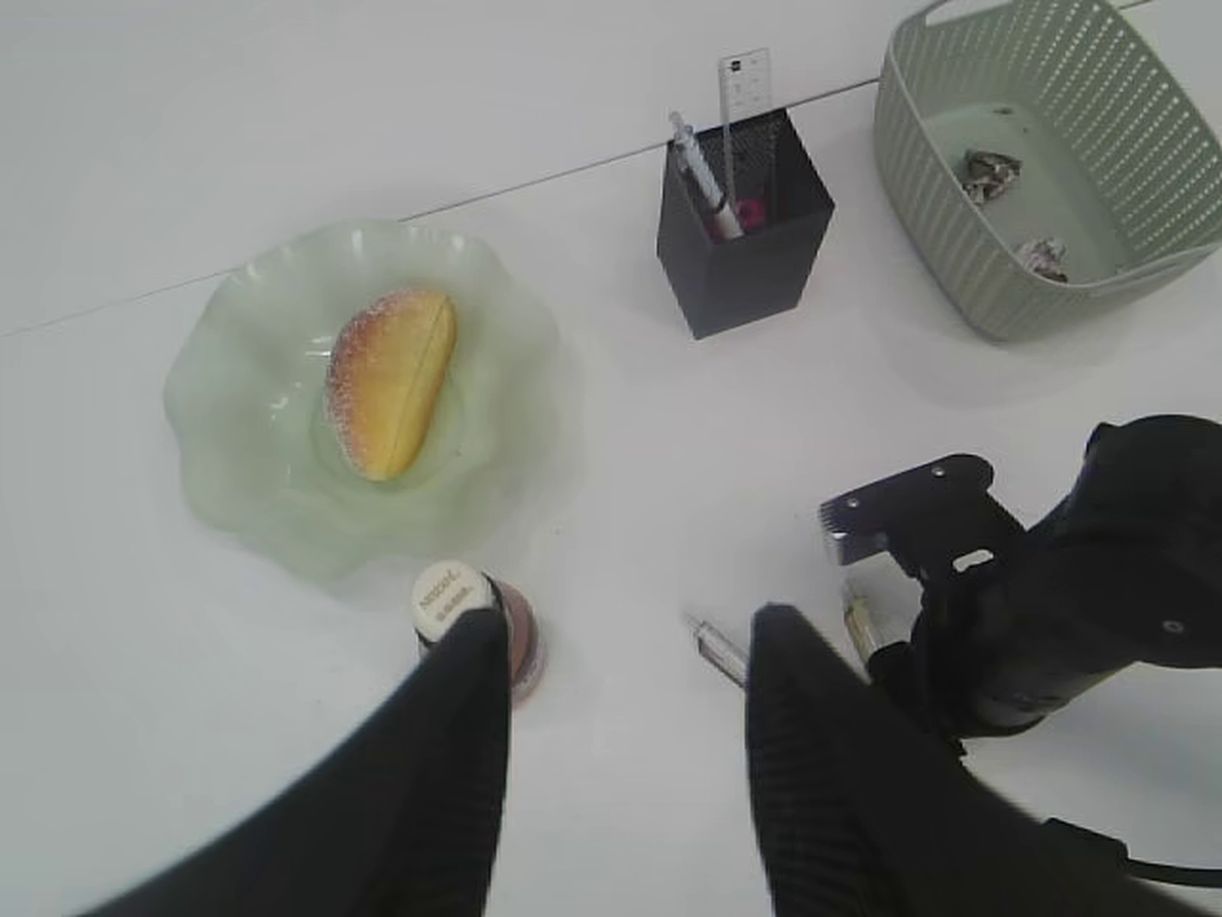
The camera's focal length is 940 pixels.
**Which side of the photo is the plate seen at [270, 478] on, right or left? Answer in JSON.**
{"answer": "left"}

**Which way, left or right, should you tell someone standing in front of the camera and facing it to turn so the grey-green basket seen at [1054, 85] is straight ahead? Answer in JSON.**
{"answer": "left"}

